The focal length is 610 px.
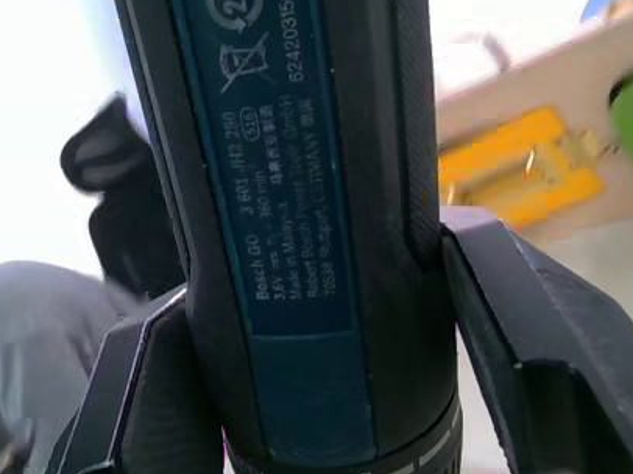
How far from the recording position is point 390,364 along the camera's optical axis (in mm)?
75

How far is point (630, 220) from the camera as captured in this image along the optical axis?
40.6 cm

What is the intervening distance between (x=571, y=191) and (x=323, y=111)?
37.5 cm

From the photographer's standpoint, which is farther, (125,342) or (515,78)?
(515,78)

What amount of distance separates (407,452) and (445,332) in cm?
1.7

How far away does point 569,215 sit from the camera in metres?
0.410

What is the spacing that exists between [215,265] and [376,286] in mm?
18

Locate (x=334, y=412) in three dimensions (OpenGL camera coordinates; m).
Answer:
(0.002, -0.022, -0.075)

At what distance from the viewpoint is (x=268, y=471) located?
0.082 meters

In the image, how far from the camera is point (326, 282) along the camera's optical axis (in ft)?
0.222

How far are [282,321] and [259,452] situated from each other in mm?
22

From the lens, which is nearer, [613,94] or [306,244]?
[306,244]

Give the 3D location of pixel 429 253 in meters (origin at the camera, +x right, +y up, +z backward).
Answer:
(0.013, -0.002, -0.074)

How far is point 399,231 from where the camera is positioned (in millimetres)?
69

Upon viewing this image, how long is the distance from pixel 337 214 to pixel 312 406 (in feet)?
0.084

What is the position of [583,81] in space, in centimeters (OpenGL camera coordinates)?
(15.3, 8.9, -36.1)

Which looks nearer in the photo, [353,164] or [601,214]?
[353,164]

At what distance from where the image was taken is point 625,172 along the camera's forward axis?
15.02 inches

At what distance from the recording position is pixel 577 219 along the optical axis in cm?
41.0

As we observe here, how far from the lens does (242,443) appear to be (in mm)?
82
